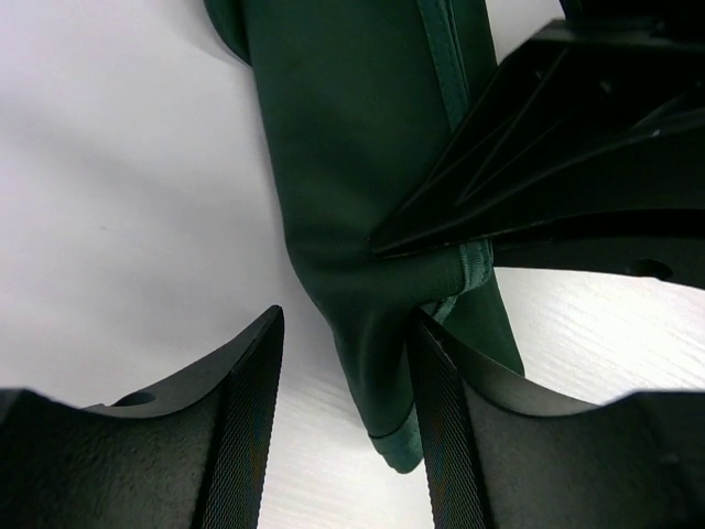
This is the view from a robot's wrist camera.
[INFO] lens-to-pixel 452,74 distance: 0.13 m.
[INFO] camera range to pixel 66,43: 0.15 m.
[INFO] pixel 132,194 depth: 0.16 m.
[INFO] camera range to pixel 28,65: 0.15 m.
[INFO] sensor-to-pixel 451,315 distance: 0.16 m.
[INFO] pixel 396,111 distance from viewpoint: 0.14 m.
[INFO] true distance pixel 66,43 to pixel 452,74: 0.13 m.
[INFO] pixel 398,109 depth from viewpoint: 0.14 m.
